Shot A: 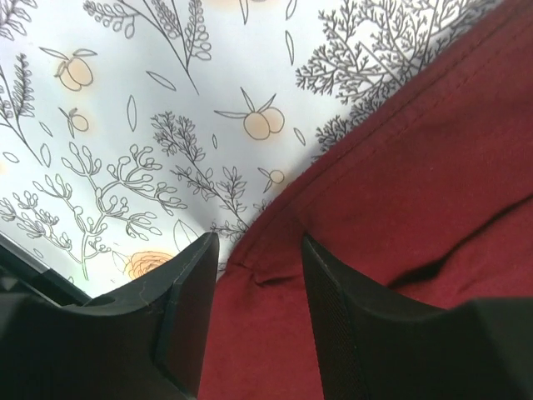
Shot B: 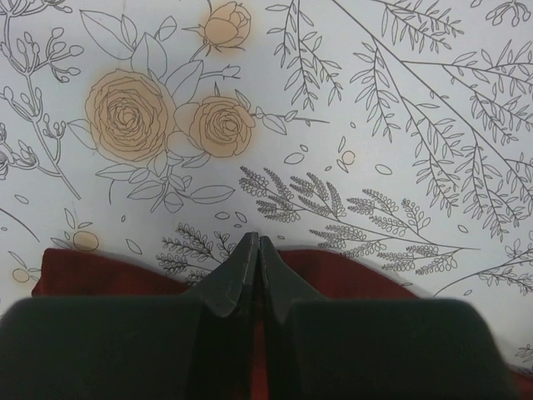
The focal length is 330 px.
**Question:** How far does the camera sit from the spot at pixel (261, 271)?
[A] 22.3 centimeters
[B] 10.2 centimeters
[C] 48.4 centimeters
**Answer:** [B] 10.2 centimeters

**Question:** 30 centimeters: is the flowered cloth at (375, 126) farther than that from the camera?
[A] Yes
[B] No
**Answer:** [B] No

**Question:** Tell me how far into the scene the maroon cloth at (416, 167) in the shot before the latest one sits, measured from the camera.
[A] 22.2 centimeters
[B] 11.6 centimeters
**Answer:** [B] 11.6 centimeters

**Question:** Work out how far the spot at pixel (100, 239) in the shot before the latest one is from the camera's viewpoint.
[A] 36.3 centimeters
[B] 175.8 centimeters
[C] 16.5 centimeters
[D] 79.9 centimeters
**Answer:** [C] 16.5 centimeters

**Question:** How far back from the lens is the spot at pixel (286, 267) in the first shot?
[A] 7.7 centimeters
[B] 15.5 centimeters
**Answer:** [B] 15.5 centimeters

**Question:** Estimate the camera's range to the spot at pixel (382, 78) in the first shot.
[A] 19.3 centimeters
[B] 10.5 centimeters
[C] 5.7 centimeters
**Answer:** [B] 10.5 centimeters

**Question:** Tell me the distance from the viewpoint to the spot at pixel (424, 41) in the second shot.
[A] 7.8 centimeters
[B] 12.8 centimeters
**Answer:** [B] 12.8 centimeters

